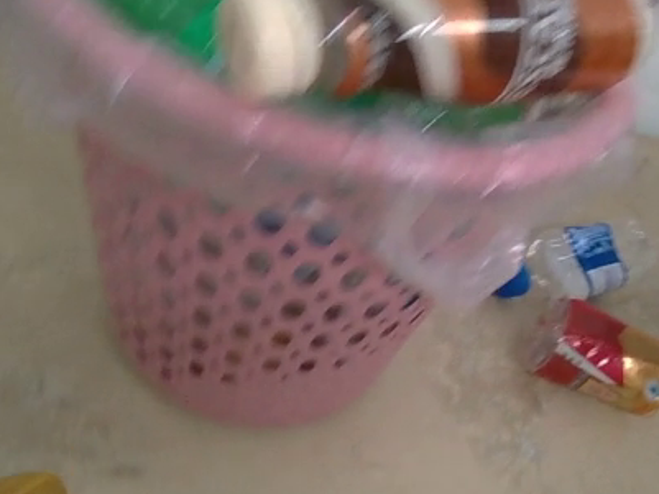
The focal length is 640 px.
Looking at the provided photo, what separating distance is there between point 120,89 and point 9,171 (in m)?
0.344

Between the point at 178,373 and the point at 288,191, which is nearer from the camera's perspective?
the point at 288,191

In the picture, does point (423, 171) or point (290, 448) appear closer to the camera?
point (423, 171)

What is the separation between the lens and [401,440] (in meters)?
0.415

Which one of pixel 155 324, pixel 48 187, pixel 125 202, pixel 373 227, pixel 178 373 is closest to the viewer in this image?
pixel 373 227

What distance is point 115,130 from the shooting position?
20.7cm

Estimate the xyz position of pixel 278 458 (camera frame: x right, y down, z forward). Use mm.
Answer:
(-30, 129, 389)

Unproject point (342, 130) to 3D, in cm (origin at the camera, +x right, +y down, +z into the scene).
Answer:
(0.4, -3.4, 18.6)

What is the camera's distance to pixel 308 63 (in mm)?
182

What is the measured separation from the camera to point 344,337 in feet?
1.003

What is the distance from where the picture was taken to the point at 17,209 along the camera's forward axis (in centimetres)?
46.4

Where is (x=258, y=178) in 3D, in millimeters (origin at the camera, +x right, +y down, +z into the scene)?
(-21, -21, 194)

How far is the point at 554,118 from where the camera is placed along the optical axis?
22.3 cm

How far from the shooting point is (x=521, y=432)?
44.1 cm

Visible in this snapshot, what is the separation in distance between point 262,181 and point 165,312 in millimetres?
137

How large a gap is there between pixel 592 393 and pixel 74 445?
34.6 centimetres

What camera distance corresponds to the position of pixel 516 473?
41.9cm

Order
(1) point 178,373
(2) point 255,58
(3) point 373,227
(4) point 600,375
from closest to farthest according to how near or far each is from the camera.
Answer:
(2) point 255,58 < (3) point 373,227 < (1) point 178,373 < (4) point 600,375

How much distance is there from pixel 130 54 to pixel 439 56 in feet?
0.302

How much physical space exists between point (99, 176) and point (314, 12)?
133mm

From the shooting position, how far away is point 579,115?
232 millimetres

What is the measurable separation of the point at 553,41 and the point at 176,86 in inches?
4.79

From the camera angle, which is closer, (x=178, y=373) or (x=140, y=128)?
(x=140, y=128)
